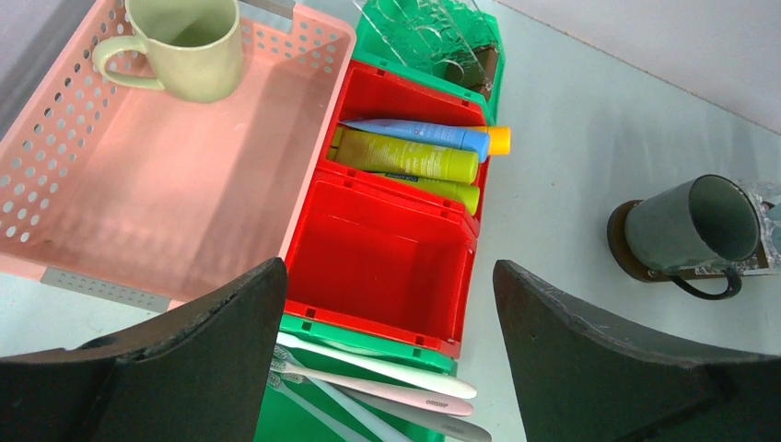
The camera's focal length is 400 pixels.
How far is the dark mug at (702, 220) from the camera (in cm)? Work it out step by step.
Physical size ≈ 11.5 cm
Endpoints: (668, 276), (728, 180)
Size in the image = sqrt((728 - 668)^2 + (276 - 180)^2) = 113 px
Depth = focal length * physical size / size in the image = 400 * 11.5 / 113 = 40.7 cm
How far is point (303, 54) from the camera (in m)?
0.418
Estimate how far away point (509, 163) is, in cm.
48.2
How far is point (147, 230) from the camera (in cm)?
35.8
